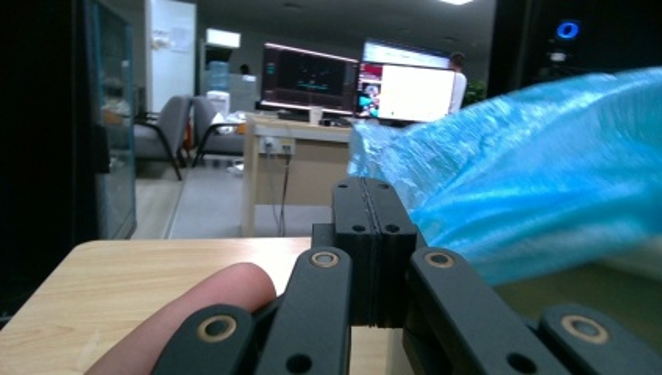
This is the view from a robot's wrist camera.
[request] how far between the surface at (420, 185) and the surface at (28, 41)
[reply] 1.26 m.
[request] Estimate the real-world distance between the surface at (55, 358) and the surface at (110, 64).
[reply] 1.39 m.
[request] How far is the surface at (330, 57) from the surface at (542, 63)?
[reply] 1.15 m.
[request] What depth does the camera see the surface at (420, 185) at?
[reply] 0.15 m.
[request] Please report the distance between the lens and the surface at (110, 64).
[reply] 1.33 m.
